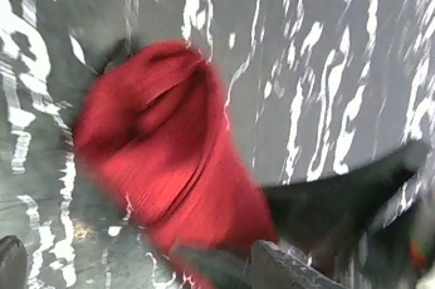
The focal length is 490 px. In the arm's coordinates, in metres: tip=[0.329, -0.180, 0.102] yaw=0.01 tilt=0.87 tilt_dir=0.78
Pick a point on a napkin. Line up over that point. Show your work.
Napkin: at (171, 148)
Spot straight below the gripper: (7, 179)
Offset right in the image ≈ 0.071 m
Offset up in the image ≈ 0.009 m
Image right, in the arm's axes = (cos(yaw), sin(yaw)) = (cos(0.01), sin(0.01)) = (1.000, 0.010)
Image up, in the arm's axes = (-sin(yaw), cos(yaw)) = (-0.010, 1.000)
Move = offset right × image right + offset up × image up = 0.071 × (1.000, 0.010) + 0.009 × (-0.010, 1.000) = (0.071, 0.010) m
Target = tip + move = (0.329, -0.180) + (0.071, 0.010) = (0.400, -0.170) m
Distance to move = √(0.071² + 0.010²) = 0.072 m
Lined up already (within 0.02 m)? 0.072 ≥ 0.02, so no
